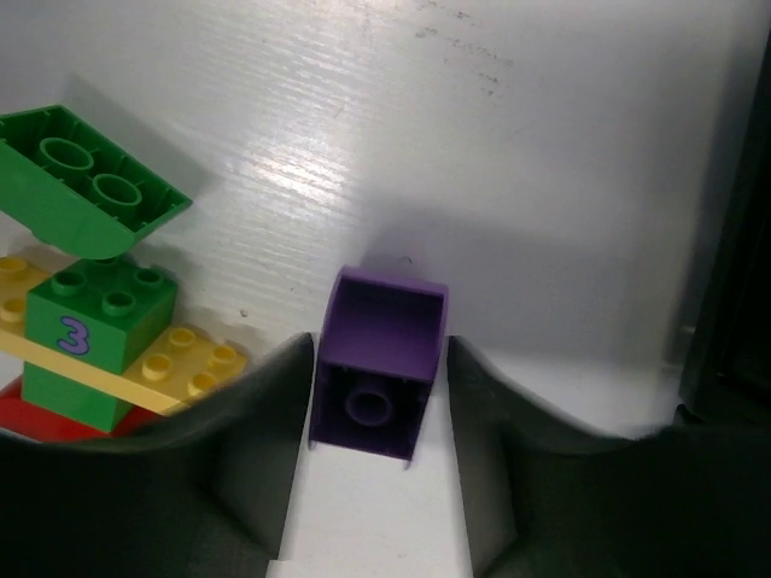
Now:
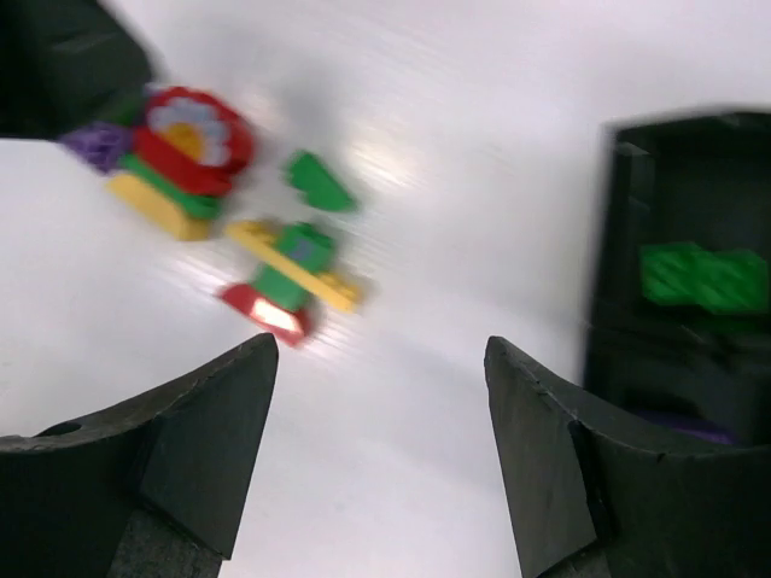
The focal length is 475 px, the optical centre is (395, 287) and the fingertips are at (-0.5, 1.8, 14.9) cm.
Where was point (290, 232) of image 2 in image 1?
[42, 306]
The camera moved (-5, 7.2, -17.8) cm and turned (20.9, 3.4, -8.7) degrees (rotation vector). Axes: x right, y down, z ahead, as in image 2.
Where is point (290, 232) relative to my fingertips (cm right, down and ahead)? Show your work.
Match in image 1: (42, 306)
Lens distortion: small
Corrected for the turn = (42, 306) rotated by (-20.9, -3.4, 8.7) degrees = (-42, 430)
Disparity in x = -42 − 290 = -332 px
Pixels from centre = -42 − 395 = -437 px
Depth = (focal length × move right − pixels from centre × move ahead) ÷ disparity = (475 × (-5) − (-437) × (-17.8)) ÷ (-332) = (-2375 − 7778.6) ÷ (-332) = -10153.6 ÷ (-332) = 30.6 cm
Right of the camera = (x − centre x) × depth ÷ focal length = (290 − 395) × 30.6 ÷ 475 = -6.8 cm
Down from the camera = (y − centre y) × depth ÷ focal length = (232 − 287) × 30.6 ÷ 475 = -3.5 cm
From the fingertips = (right, down, depth) − fingertips = (-6.8, -3.5, 30.6) − (-0.5, 1.8, 14.9) = (-6.3, -5.3, 15.7) cm
If I closed now, would that point be between the fingertips? no
